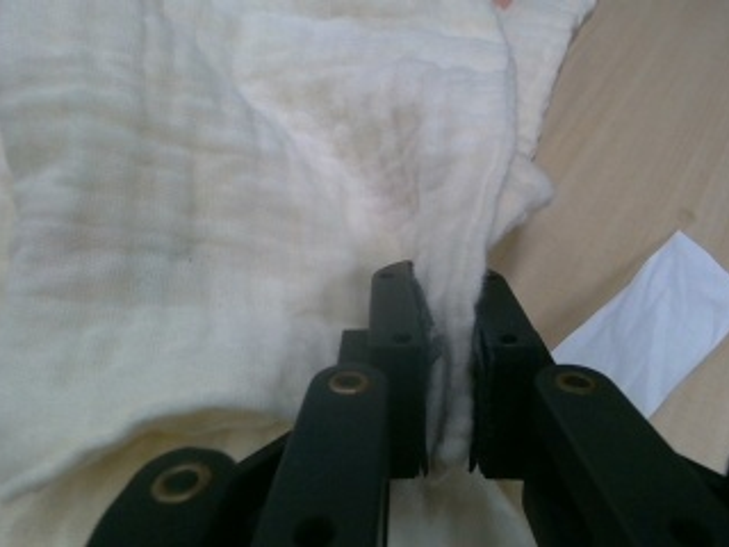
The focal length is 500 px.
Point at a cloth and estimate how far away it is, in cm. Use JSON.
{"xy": [670, 315], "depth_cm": 13.1}
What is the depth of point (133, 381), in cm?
8.4
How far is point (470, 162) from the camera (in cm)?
12.5
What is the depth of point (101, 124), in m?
0.10
